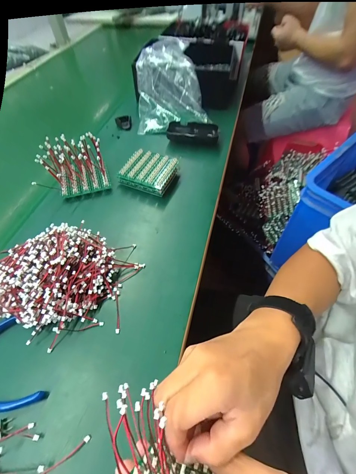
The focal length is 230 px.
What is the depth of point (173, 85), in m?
0.510
